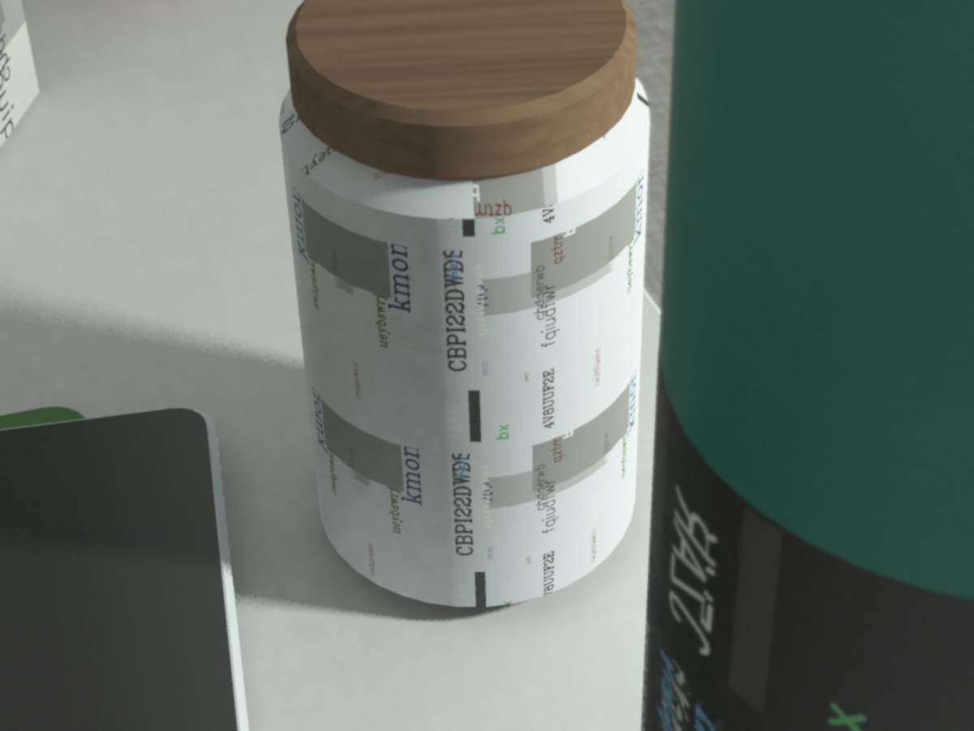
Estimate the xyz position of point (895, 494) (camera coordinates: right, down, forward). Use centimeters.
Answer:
(4.5, 1.4, 21.4)

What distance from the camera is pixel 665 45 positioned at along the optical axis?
1785 millimetres

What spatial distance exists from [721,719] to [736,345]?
0.202 ft

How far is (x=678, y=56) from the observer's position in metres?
0.22

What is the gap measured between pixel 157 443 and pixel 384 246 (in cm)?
11.7

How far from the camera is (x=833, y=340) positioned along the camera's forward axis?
207mm

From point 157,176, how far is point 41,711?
20.5 cm

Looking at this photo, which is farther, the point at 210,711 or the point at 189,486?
the point at 189,486

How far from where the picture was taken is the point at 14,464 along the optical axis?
45.3cm

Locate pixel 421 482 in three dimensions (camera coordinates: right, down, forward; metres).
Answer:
(-0.013, 0.024, 0.401)

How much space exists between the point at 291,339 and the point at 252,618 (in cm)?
9.6

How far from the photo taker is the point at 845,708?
23.9cm

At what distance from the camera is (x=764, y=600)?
0.24m

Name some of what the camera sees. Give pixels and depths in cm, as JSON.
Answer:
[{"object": "jar", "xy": [469, 285], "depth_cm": 36.7}]

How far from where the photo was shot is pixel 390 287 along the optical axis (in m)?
0.37

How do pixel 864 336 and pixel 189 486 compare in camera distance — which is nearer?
pixel 864 336

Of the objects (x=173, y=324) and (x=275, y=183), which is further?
(x=275, y=183)

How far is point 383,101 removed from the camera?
351 mm
